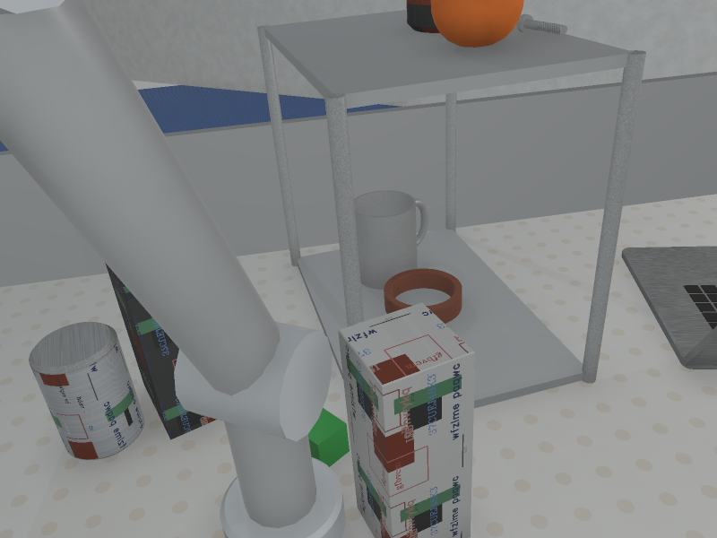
Q: How distant is the box at (410, 423) from the bolt at (531, 24)?
[A] 0.180 meters [B] 0.373 meters [C] 0.774 meters
A: [B] 0.373 meters
Q: Does the surface at (450, 447) lie beyond 0.67 meters of the camera?
[A] Yes [B] No
A: [B] No
Q: What depth would a depth sensor at the camera report for the bolt at (531, 24)?
[A] 0.829 meters [B] 0.549 meters
A: [B] 0.549 meters
Q: Depth comparison between the box at (410, 423) and the can at (88, 389): which is farther?
[A] the can [B] the box
A: [A] the can
Q: Let me know the depth of the surface at (86, 186).
[A] 0.402 meters [B] 0.244 meters
A: [B] 0.244 meters
Q: Length of the straight line joining the surface at (84, 186) and the can at (88, 389)?
[A] 0.739 meters [B] 0.342 meters [C] 0.158 meters
A: [B] 0.342 meters
